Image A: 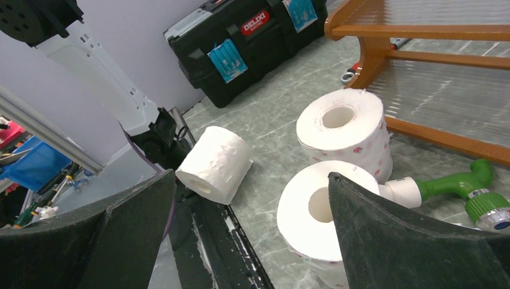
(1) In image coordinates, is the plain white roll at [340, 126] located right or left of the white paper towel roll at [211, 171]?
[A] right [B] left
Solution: [A] right
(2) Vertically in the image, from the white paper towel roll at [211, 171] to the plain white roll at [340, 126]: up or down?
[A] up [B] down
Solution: [A] up
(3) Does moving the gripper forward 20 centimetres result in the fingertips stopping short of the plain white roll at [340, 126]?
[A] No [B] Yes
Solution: [A] No
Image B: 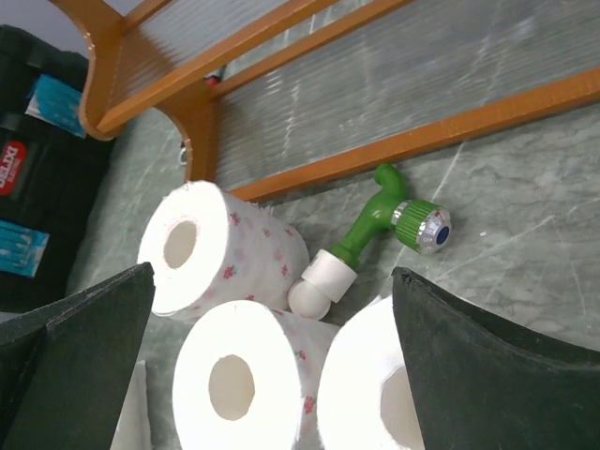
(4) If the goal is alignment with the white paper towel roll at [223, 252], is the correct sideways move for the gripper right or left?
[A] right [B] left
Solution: [B] left
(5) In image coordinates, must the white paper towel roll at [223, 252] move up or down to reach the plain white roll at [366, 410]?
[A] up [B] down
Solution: [B] down
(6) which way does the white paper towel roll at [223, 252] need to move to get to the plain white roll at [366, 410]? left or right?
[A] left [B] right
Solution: [B] right
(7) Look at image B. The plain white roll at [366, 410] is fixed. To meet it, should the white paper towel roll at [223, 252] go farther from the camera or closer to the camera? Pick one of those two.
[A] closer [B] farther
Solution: [A] closer
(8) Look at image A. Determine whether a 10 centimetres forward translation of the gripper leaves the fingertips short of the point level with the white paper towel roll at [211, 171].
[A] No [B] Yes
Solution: [B] Yes
